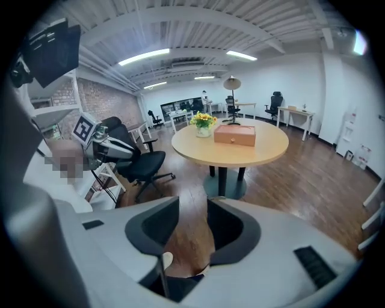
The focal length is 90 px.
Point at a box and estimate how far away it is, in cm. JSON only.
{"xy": [234, 135], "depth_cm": 47.1}
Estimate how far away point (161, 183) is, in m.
1.304
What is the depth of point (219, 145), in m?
0.510
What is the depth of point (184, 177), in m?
1.344
